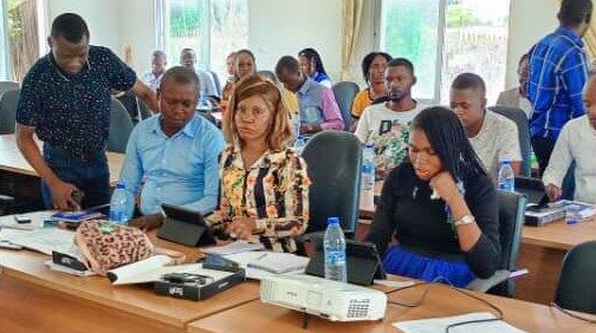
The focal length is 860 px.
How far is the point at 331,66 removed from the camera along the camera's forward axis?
998 cm

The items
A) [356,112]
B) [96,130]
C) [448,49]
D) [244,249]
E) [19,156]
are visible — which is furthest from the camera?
[448,49]

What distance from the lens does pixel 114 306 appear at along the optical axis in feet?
8.46

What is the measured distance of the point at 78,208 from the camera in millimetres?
4006

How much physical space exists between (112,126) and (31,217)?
2.44 metres

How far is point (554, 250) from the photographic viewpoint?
11.7ft

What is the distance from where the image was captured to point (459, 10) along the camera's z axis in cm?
911

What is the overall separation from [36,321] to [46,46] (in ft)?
29.4

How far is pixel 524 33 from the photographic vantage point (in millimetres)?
8655

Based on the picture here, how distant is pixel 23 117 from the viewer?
164 inches

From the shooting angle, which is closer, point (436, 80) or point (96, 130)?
point (96, 130)

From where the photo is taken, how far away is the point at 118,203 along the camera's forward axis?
3645mm

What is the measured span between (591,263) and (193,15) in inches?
368

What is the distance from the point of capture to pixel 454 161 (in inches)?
119

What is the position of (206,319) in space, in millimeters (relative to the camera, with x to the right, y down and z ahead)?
(-258, 431, 2393)

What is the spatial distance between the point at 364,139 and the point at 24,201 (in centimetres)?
204

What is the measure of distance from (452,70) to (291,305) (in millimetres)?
7284

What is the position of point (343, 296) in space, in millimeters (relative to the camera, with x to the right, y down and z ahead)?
(120, 345, 2261)

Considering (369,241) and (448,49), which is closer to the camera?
(369,241)

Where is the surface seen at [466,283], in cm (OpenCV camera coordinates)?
(61, 43, 311)

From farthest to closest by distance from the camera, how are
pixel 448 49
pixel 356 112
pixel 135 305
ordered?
pixel 448 49
pixel 356 112
pixel 135 305

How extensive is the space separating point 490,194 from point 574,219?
0.86 meters

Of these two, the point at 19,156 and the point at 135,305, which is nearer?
the point at 135,305
